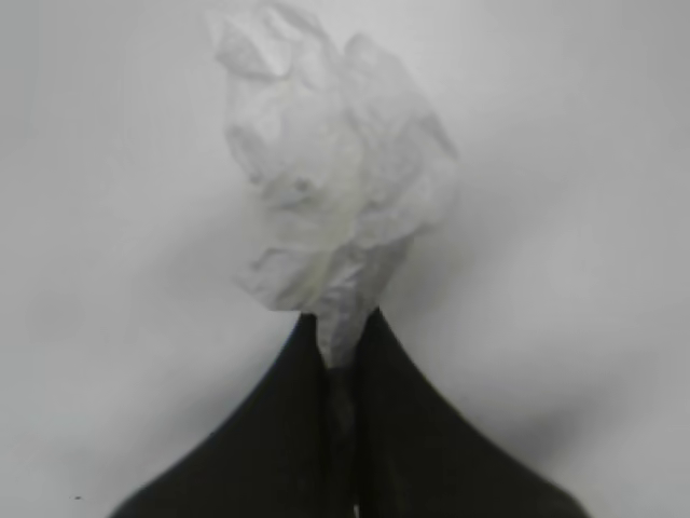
Pick the farther one: the surface at (418, 55) or the surface at (617, 496).

surface at (617, 496)

Guess how far the surface at (225, 243) is from the lens. Use centimetres.

14.3

In this picture, how far from the camera is the surface at (583, 191) (centimetres)?

14.0

Find the distance between the surface at (493, 277) and the camera. Use centimetres.

14.7

How far does the surface at (546, 323) lie from the point of view of this shot (centimetres)?

14.9

What's the depth of the surface at (401, 39) in this frame (centimetres)?

12.8

Please determine how far apart the surface at (401, 39) and the surface at (546, 323) are. Use centimetres.

8.6

